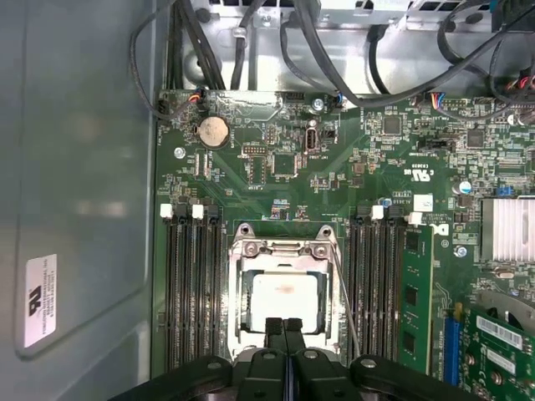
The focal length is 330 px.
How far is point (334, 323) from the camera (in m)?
0.225
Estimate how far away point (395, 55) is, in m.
0.242
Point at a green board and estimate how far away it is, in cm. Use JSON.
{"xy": [374, 158], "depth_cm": 22.8}
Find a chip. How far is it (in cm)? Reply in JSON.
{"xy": [393, 123], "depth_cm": 22.8}
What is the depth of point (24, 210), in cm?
10.8
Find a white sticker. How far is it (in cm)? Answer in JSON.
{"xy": [42, 269], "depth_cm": 11.8}
